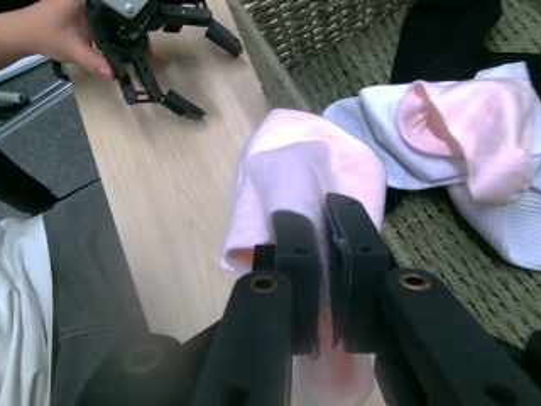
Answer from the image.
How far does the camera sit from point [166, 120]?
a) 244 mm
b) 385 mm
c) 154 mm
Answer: b
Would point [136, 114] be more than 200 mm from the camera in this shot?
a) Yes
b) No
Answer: a
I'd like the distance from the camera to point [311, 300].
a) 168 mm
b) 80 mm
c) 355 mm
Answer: b
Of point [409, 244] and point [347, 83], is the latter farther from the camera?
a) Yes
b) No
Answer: a
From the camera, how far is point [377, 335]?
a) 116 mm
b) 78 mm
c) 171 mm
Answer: b
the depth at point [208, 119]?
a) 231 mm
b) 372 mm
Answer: b
